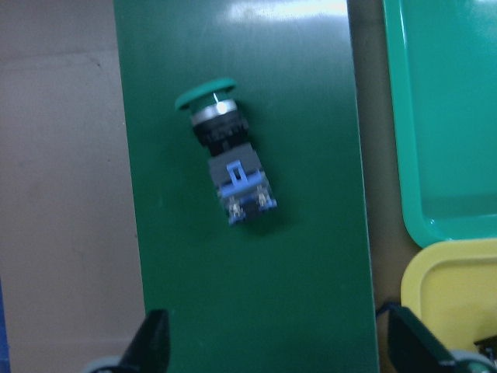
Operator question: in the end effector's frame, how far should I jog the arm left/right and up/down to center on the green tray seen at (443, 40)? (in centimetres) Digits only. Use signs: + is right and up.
(+14.3, +16.4)

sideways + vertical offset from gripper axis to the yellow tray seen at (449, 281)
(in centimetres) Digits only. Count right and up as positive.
(+15.3, -3.3)

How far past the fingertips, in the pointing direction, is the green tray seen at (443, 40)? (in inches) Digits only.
5.6

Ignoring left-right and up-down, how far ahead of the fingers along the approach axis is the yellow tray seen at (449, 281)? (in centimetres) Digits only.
13.4

